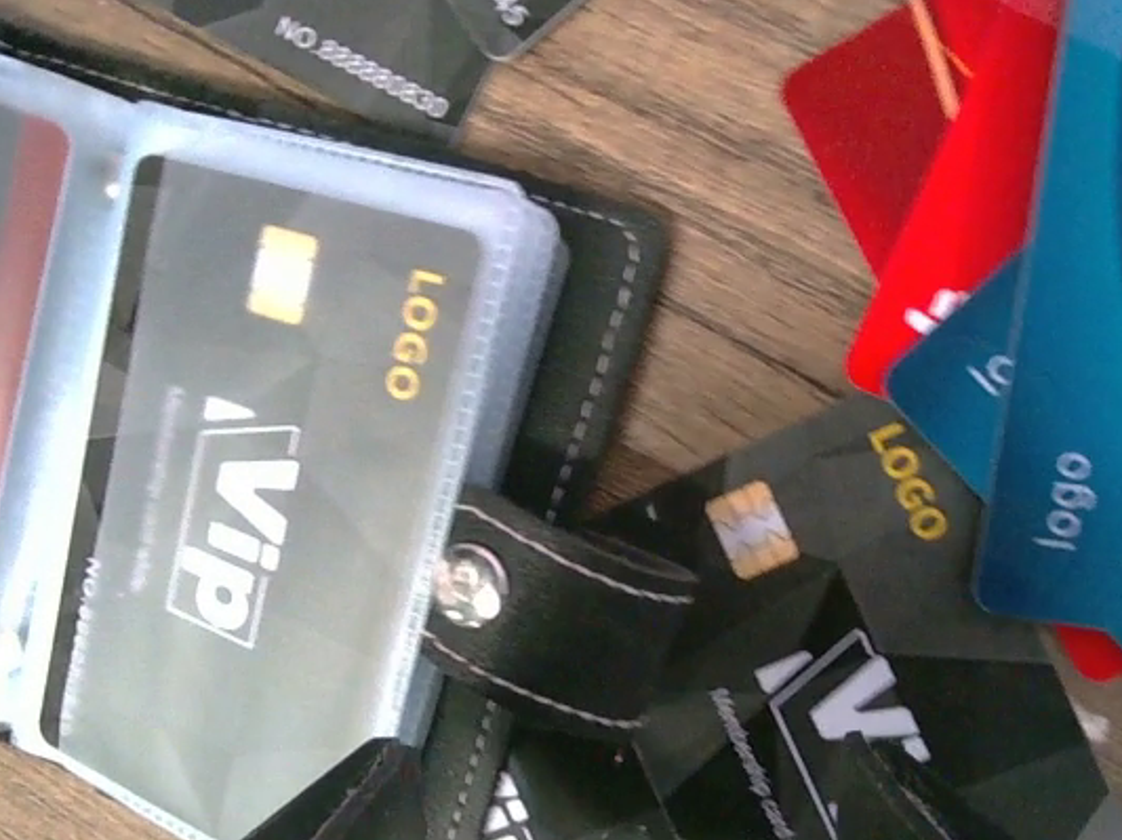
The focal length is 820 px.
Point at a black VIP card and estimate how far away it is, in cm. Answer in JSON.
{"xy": [388, 51], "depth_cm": 11.0}
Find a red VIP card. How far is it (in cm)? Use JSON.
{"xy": [874, 102], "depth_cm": 10.0}
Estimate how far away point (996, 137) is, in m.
0.097
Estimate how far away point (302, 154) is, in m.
0.101
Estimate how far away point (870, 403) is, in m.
0.104
